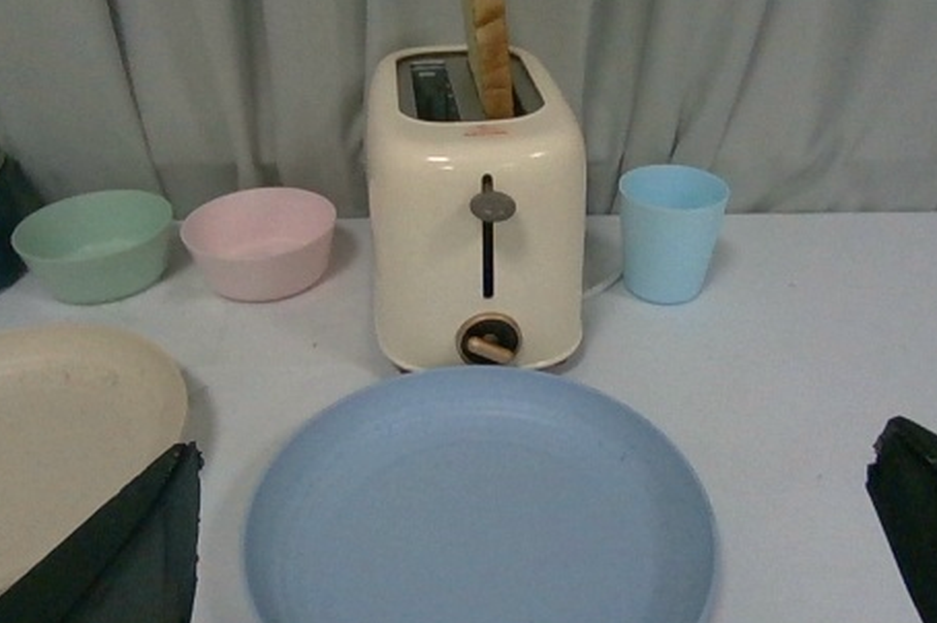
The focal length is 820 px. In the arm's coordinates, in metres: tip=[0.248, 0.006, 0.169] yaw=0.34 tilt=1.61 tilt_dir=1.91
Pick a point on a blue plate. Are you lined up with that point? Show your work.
Blue plate: pixel (477, 547)
Where the gripper would land if lowered vertically: below the image
Gap right in the image ≈ 0.005 m
Gap up in the image ≈ 0.218 m
Image right, in the arm's axes = (cos(yaw), sin(yaw)) = (cos(0.34), sin(0.34)) = (0.943, 0.333)
Image up, in the arm's axes = (-sin(yaw), cos(yaw)) = (-0.333, 0.943)
Move = gap right * image right + gap up * image up = 0.005 * (0.943, 0.333) + 0.218 * (-0.333, 0.943) = (-0.068, 0.207) m
New position = tip + move = (0.248, 0.006) + (-0.068, 0.207) = (0.180, 0.213) m
Length of the move = sqrt((-0.068)^2 + 0.207^2) = 0.218 m
Lined up (within 0.02 m)? 0.218 >= 0.02, so no
